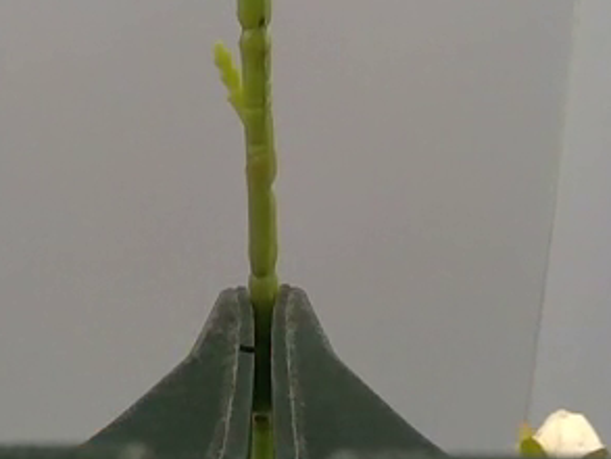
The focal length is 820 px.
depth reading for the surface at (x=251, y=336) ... 12 centimetres
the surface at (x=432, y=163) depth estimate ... 61 centimetres
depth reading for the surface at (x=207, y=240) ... 59 centimetres
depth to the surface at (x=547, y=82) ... 62 centimetres
